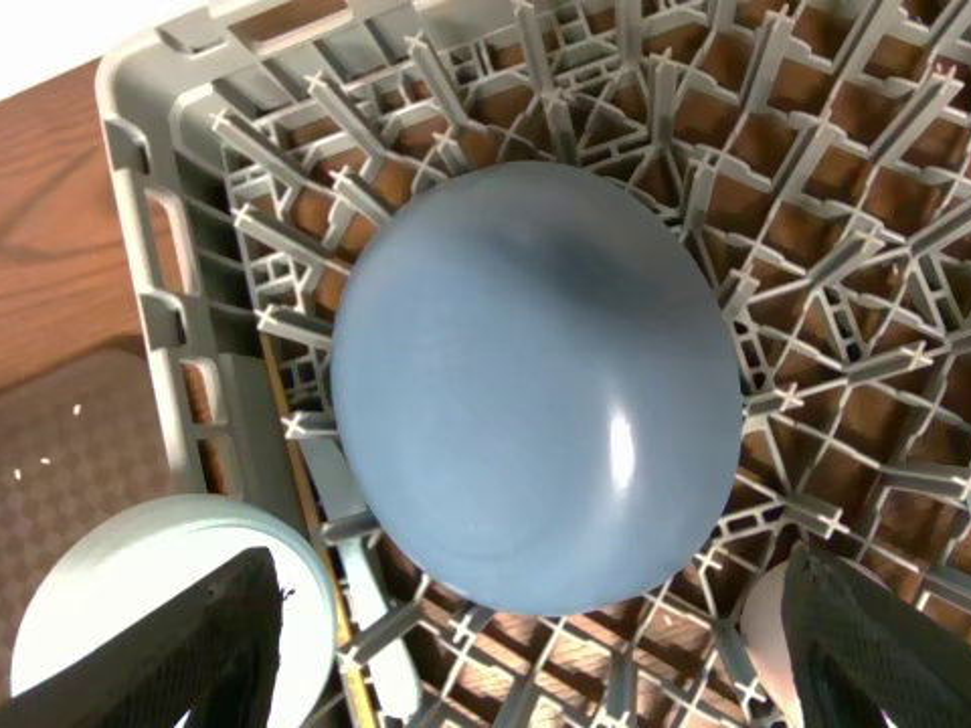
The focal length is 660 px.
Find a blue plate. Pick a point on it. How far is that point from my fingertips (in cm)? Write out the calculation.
Where the fingertips would meet: at (534, 601), depth ≈ 9.5 cm
Blue plate: at (533, 385), depth ≈ 23.2 cm
Ahead = object depth - fingertip depth = 23.2 - 9.5 = 13.7 cm
Right of the fingertips ≈ -0.1 cm
Down from the fingertips ≈ -2.6 cm
Distance = sqrt(ahead^2 + right^2 + down^2) = sqrt(13.7^2 + (-0.1)^2 + (-2.6)^2) = 13.9 cm
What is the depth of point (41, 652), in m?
0.228
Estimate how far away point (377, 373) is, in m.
0.270
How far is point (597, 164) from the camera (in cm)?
37.0
